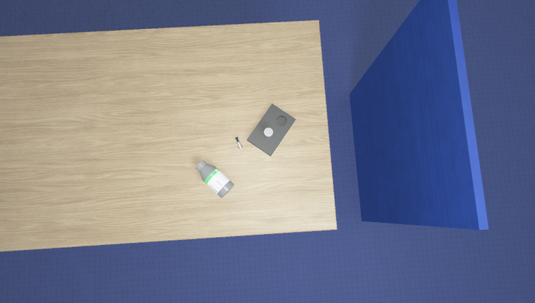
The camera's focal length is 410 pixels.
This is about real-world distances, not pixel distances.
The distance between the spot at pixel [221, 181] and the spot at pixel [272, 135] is 18.7 cm.
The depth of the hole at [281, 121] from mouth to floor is 0.9 cm.
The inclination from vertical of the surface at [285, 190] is 90 degrees.
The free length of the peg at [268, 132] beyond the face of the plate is 3.6 cm.
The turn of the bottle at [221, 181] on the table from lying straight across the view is 43 degrees.
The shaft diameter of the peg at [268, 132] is 2.3 cm.
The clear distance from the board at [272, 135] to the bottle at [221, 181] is 10.9 cm.
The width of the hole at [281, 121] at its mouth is 2.9 cm.
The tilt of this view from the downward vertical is 9 degrees.
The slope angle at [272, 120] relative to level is 0 degrees.
